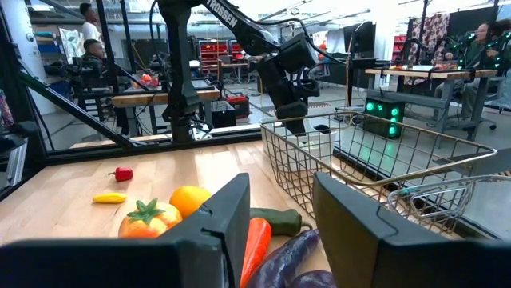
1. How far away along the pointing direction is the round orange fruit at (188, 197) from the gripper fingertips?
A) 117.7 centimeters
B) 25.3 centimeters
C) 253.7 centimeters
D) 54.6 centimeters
B
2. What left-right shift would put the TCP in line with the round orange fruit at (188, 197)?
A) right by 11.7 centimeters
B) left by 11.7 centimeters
B
